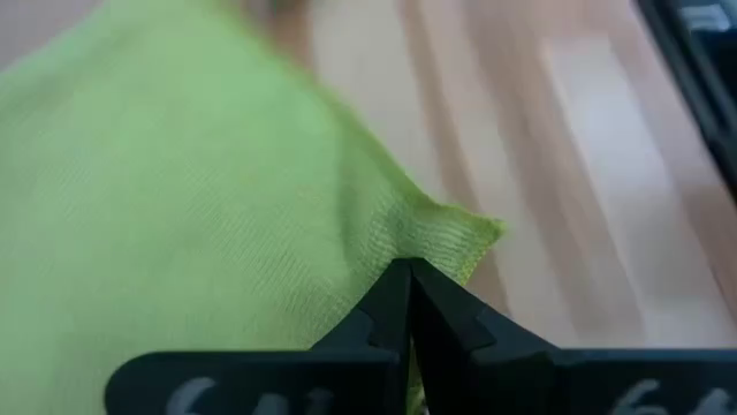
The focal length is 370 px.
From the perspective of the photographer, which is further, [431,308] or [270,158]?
[270,158]

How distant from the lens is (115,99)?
121mm

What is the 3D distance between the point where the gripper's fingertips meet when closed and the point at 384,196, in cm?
2.4

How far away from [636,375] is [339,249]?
0.268ft

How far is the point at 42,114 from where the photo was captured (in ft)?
0.385

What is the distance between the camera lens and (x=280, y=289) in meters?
0.107

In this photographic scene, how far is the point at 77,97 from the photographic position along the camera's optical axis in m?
0.121

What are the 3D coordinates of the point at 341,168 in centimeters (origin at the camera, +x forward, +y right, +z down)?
(11.4, -0.9, -1.3)

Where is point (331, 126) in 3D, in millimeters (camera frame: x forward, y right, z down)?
(117, -13, -27)

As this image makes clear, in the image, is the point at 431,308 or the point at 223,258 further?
the point at 223,258

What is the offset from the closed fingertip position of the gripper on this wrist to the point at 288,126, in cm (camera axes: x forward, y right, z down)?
(0.8, -3.6, -4.6)

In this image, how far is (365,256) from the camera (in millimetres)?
107

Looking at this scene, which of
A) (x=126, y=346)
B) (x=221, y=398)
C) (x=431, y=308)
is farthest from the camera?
(x=126, y=346)

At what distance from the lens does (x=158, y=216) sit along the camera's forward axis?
0.109 m

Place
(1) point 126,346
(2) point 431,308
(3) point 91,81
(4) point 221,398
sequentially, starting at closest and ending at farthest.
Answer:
(4) point 221,398
(2) point 431,308
(1) point 126,346
(3) point 91,81

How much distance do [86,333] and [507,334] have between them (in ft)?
0.352

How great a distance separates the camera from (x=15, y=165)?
111 millimetres

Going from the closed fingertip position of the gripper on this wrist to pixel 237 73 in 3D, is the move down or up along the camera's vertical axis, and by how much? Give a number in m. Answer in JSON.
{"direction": "up", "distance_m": 0.065}

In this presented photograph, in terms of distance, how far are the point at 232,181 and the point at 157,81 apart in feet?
0.149

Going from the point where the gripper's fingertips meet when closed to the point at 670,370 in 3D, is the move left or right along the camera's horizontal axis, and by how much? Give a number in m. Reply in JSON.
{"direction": "right", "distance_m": 0.018}

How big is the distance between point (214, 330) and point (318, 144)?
2.44 inches

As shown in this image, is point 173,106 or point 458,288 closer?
point 458,288

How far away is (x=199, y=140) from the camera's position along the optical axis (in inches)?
4.55

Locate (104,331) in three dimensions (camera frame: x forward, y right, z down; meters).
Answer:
(0.101, -0.073, 0.033)

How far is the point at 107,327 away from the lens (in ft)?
0.331

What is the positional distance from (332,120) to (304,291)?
0.174 ft

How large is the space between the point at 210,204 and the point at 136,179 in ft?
0.078
